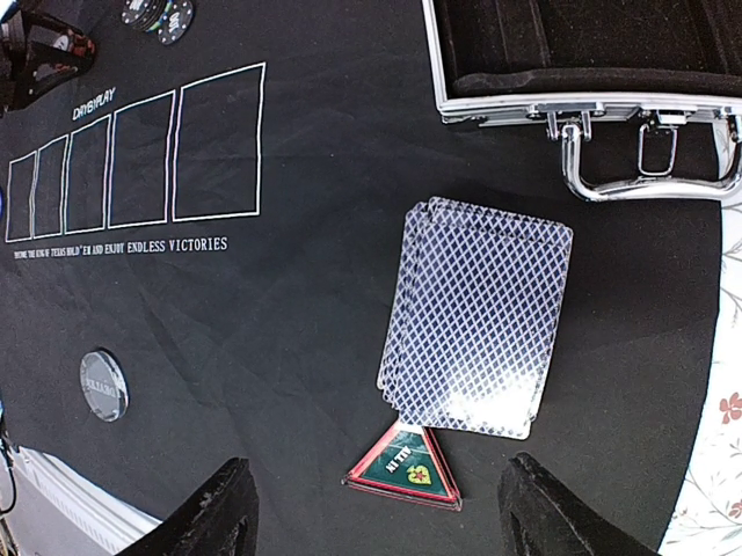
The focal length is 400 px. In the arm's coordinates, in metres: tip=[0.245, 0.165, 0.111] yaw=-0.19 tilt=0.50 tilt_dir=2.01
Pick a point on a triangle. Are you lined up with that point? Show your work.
Triangle: at (406, 468)
Spot straight below the gripper: (431, 386)
Gap right in the picture ≈ -0.017 m
Gap up in the picture ≈ -0.055 m
Picture right, in the arm's axes = (cos(yaw), sin(yaw)) = (cos(-0.19), sin(-0.19)) = (0.982, -0.189)
Picture up, in the arm's axes = (-sin(yaw), cos(yaw)) = (0.189, 0.982)
Move = gap right × picture right + gap up × picture up = -0.017 × (0.982, -0.189) + (-0.055) × (0.189, 0.982) = (-0.027, -0.051) m
New position = tip + move = (0.245, 0.165) + (-0.027, -0.051) = (0.218, 0.114) m
Length of the move = √((-0.027)² + (-0.051)²) = 0.058 m
Lined up (within 0.02 m)? 0.058 ≥ 0.02, so no
